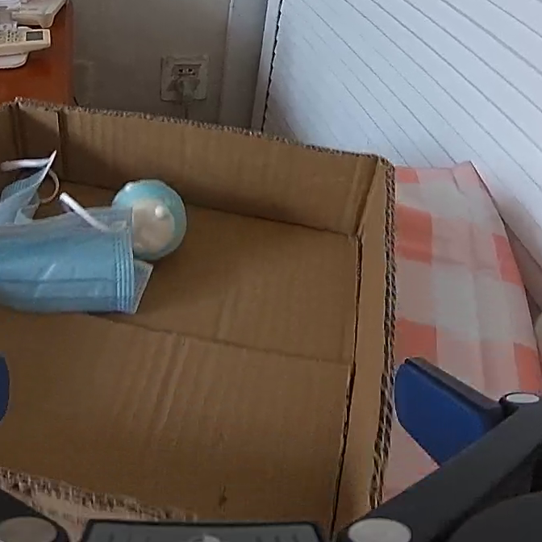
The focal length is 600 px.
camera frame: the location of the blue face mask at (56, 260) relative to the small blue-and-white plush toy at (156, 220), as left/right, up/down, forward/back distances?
left: 52 mm, down: 21 mm, back: 23 mm
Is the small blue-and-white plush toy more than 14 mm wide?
yes
